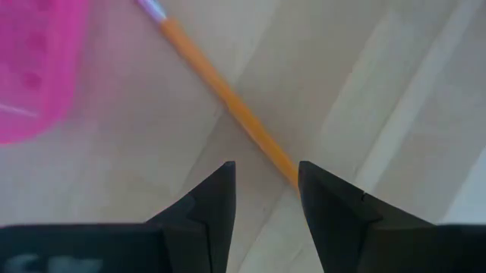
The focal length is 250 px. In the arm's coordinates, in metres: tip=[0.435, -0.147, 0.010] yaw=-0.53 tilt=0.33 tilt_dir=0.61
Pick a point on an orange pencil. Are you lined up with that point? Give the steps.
Orange pencil: pixel (228, 95)
Spot straight below the gripper: (258, 170)
Gap right in the picture ≈ -0.016 m
Gap up in the picture ≈ 0.037 m
Picture right, in the arm's axes = (cos(yaw), sin(yaw)) = (cos(-0.53), sin(-0.53)) = (0.863, -0.506)
Picture up, in the arm's axes = (-sin(yaw), cos(yaw)) = (0.506, 0.863)
Move = gap right × picture right + gap up × picture up = -0.016 × (0.863, -0.506) + 0.037 × (0.506, 0.863) = (0.005, 0.040) m
Goal = tip + move = (0.435, -0.147) + (0.005, 0.040) = (0.440, -0.107) m
Length of the move = √(0.005² + 0.040²) = 0.040 m
Lined up (within 0.02 m)? 0.040 ≥ 0.02, so no
